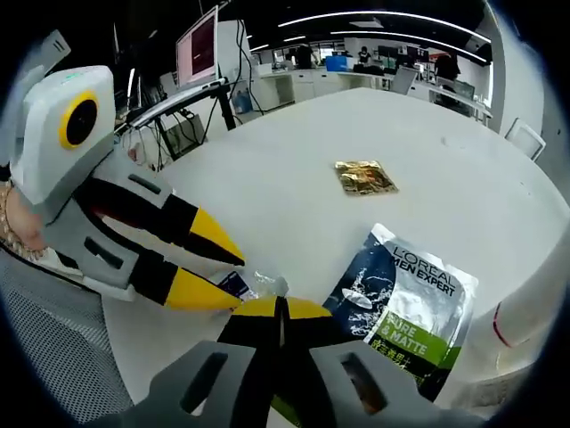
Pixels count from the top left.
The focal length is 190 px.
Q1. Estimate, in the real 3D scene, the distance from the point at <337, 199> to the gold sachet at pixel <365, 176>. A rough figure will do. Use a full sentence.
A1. The vector from the point at <337, 199> to the gold sachet at pixel <365, 176> has a length of 6 centimetres.

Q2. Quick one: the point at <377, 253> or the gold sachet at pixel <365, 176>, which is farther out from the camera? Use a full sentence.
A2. Between the point at <377, 253> and the gold sachet at pixel <365, 176>, the one that lies farther from the camera is the gold sachet at pixel <365, 176>.

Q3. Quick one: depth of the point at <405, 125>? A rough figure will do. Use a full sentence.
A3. The z-distance from the camera to the point at <405, 125> is 33 centimetres.

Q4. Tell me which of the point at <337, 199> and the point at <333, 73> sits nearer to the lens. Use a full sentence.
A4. Checking the point at <337, 199> against the point at <333, 73>, the one with less depth is the point at <337, 199>.

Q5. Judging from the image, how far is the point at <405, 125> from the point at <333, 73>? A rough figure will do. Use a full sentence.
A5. In the real scene, the point at <405, 125> and the point at <333, 73> are separated by 223 centimetres, point to point.

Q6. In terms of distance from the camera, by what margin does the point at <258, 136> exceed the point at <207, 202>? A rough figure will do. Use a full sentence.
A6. Subtracting the depth of the point at <207, 202> from that of the point at <258, 136> gives 13 centimetres.

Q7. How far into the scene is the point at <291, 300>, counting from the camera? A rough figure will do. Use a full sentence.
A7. The point at <291, 300> has a depth from the camera of 10 centimetres.

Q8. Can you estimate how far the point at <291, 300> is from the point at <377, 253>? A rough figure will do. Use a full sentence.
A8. The point at <377, 253> and the point at <291, 300> sit about 8 centimetres from each other.

